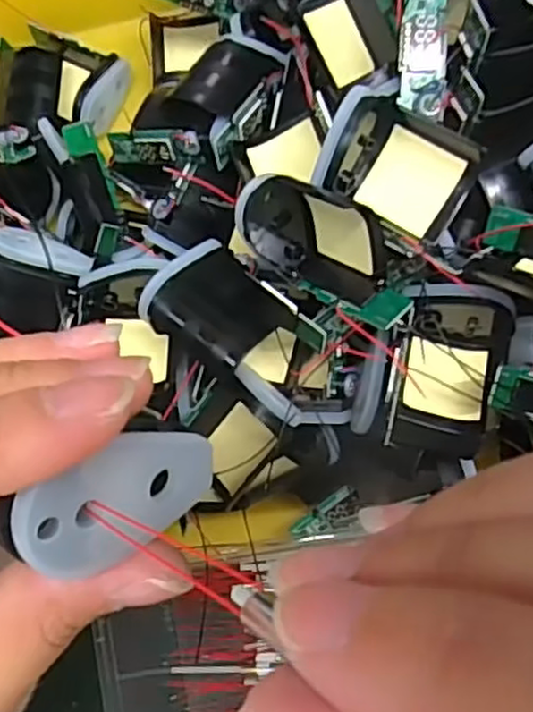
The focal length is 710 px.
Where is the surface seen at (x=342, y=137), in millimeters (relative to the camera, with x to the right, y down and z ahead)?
(22, -63, 215)

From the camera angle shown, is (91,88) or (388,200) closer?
(388,200)

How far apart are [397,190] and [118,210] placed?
13.2 cm

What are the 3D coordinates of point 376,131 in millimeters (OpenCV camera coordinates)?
(34, -68, 229)

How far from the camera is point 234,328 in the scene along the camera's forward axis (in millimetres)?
214

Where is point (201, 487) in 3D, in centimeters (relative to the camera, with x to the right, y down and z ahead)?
(-1.1, 2.3, 12.1)

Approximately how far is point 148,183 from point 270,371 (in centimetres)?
10.9

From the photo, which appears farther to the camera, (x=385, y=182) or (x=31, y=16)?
(x=31, y=16)

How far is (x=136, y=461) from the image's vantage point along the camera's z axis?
10.9cm

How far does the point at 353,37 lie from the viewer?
25.1 cm

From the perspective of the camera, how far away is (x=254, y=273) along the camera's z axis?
23.5 cm

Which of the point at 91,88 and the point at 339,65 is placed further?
the point at 91,88

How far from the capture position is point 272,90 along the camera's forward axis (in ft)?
0.884

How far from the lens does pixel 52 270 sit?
251 mm

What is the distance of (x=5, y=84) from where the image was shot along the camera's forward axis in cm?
32.8

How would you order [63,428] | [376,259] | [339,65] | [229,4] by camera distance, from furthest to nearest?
[229,4] > [339,65] > [376,259] > [63,428]

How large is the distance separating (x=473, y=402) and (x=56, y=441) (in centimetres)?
16.7

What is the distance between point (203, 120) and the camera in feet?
0.860

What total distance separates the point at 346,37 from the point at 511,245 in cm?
8.9

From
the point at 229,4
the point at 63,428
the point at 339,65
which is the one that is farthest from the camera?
the point at 229,4

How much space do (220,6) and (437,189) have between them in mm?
133

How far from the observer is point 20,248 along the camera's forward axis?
0.251 meters

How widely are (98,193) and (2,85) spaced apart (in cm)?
7.5
